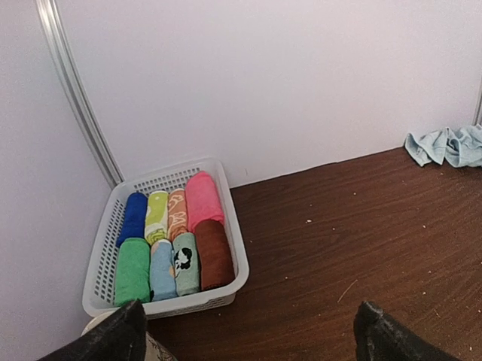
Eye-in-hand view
Express the green roll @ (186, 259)'s location in a fingertip-centered frame whose axes match the camera (x forward, y left, z up). Units: centimetres. (31.1, 10.3, -6.7)
